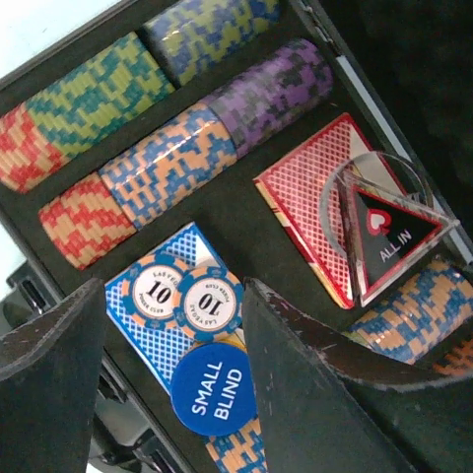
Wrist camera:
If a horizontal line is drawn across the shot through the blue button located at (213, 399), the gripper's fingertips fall above it.
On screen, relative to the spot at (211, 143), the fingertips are lower.
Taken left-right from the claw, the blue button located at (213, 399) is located 2.0cm to the right.
